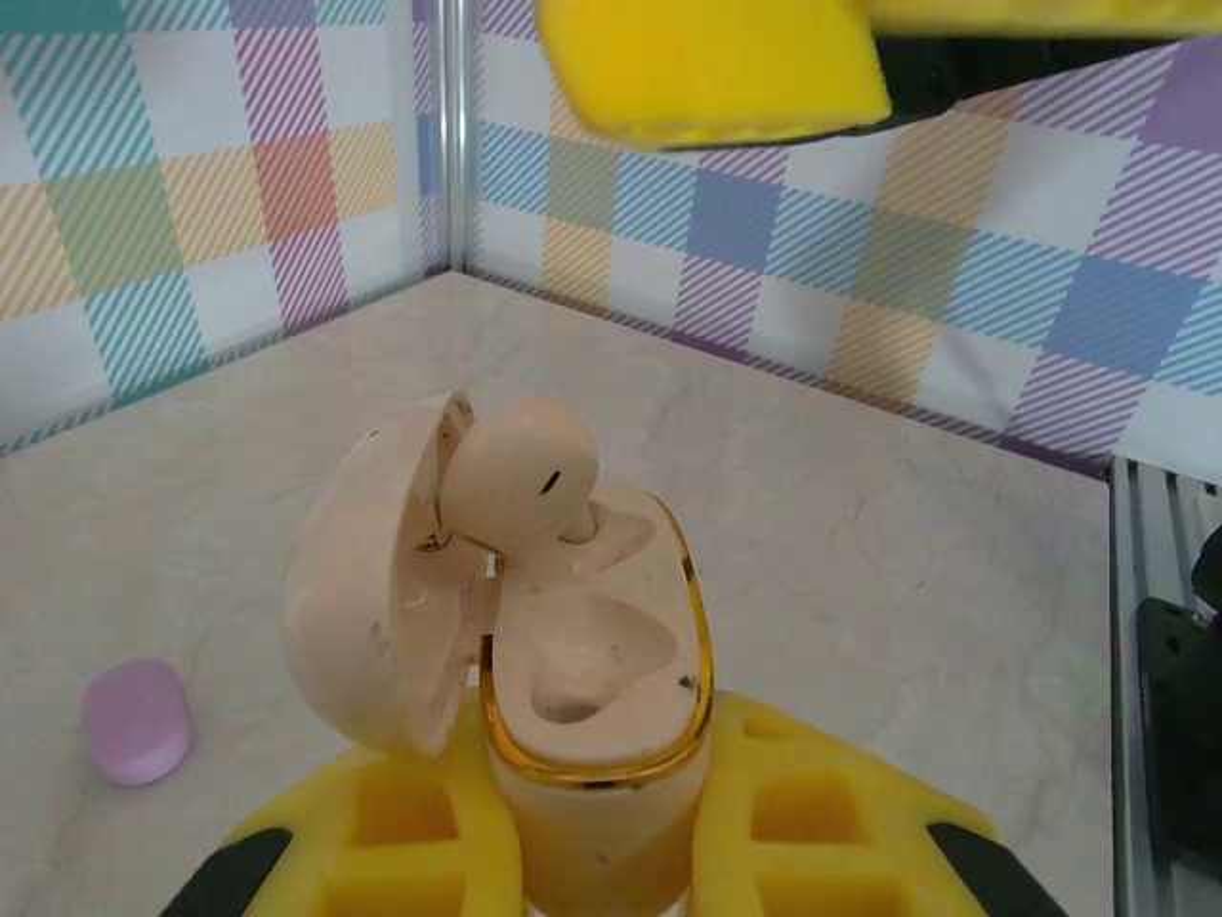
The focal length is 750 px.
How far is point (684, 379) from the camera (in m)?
0.72
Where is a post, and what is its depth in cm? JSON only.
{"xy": [453, 134], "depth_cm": 83.7}
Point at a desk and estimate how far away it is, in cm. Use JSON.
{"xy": [917, 554], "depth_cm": 52.7}
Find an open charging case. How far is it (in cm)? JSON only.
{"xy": [611, 660], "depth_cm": 7.3}
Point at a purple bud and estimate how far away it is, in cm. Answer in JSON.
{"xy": [136, 719], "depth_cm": 33.8}
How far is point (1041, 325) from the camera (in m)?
0.65
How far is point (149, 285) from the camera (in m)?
0.61
